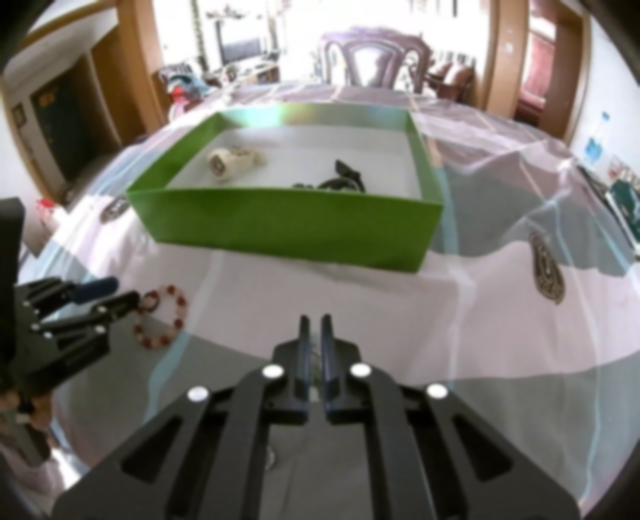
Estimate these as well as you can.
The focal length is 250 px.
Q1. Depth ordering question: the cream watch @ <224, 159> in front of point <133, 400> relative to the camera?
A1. Nope

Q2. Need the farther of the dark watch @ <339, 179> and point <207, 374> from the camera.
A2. dark watch @ <339, 179>

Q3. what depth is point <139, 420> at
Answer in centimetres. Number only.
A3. 12.4

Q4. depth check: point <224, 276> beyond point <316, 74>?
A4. Nope

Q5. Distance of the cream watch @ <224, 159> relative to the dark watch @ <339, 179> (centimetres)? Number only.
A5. 14.7

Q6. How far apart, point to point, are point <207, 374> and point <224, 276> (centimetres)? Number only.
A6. 8.7

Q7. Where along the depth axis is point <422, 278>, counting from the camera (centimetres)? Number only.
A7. 18.3

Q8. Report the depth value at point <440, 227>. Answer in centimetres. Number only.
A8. 22.8

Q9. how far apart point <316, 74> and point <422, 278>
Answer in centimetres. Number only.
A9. 495.8

